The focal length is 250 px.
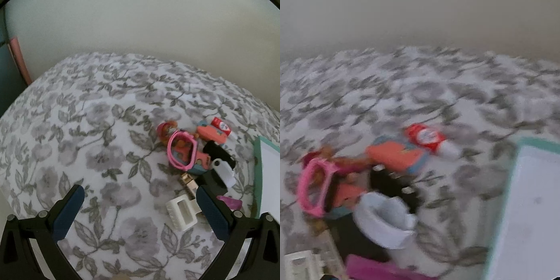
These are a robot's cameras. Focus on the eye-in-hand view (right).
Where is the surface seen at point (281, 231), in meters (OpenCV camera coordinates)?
(-0.176, 0.101, 0.259)

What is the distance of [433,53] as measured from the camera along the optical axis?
528 millimetres

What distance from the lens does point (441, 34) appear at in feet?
1.837

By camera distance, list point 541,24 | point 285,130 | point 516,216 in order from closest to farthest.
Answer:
point 516,216, point 285,130, point 541,24

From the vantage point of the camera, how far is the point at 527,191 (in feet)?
0.793

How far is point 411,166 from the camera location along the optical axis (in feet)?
0.897

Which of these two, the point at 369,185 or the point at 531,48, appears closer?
the point at 369,185

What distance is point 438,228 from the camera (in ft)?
0.759

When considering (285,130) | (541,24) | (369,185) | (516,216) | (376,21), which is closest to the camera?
(516,216)

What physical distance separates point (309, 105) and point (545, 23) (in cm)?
51.0

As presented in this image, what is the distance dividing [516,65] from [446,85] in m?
0.168

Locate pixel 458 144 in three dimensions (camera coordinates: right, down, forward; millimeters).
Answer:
(48, 5, 311)

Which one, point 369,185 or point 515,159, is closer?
point 515,159

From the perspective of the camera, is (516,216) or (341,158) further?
(341,158)

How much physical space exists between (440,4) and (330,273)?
0.557 m

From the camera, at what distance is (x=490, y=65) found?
45.6 centimetres

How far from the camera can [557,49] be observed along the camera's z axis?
46.4 cm

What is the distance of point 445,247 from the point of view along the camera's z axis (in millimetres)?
215

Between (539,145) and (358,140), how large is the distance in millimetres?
241

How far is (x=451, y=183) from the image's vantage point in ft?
0.883

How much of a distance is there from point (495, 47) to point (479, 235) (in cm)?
45.0

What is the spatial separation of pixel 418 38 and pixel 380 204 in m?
0.476

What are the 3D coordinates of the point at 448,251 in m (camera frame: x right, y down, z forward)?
(0.025, 0.104, 0.212)
